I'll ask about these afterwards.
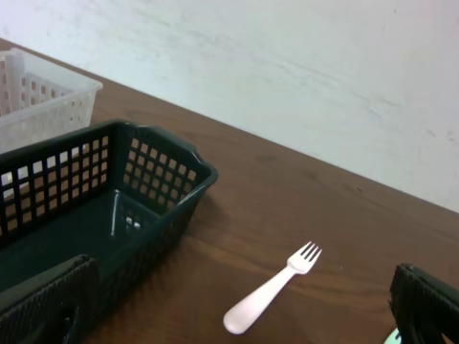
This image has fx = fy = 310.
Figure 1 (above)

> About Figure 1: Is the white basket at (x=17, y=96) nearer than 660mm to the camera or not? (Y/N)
Y
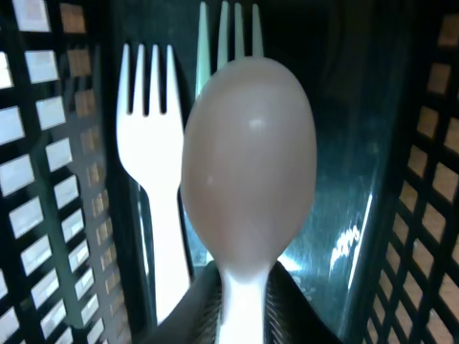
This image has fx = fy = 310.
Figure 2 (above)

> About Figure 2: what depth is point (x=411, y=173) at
approx. 96mm
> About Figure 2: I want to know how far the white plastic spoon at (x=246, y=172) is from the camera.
approx. 81mm
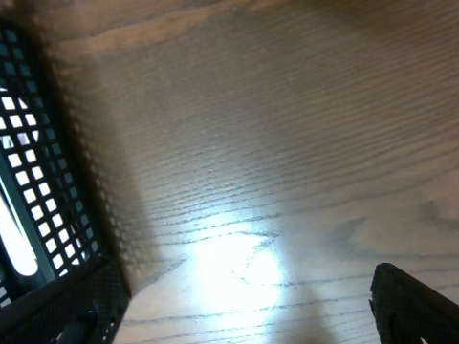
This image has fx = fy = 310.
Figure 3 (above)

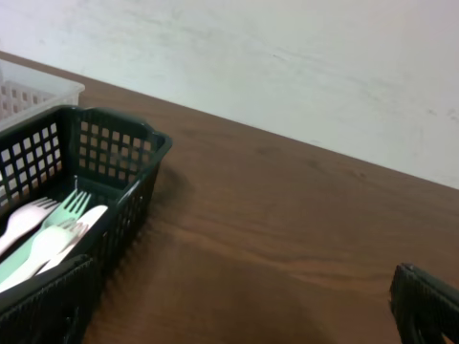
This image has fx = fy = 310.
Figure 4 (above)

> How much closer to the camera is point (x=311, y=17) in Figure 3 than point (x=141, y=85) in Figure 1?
385mm
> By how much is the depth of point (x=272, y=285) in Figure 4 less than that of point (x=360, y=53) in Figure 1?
186mm
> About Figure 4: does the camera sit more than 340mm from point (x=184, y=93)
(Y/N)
Y
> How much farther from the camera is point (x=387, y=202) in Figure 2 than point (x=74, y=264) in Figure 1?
24mm
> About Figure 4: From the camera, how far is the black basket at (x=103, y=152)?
approx. 349mm
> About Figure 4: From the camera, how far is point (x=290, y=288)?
approx. 309mm
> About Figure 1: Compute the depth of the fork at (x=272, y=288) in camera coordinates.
approx. 315mm
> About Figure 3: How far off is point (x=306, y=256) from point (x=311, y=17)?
approx. 193mm
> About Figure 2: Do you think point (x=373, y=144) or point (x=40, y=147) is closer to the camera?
point (x=40, y=147)
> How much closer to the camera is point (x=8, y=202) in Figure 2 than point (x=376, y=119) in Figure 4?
475mm
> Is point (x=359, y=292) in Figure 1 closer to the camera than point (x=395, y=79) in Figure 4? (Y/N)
Y
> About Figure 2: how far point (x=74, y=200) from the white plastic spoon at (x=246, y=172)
approx. 60mm
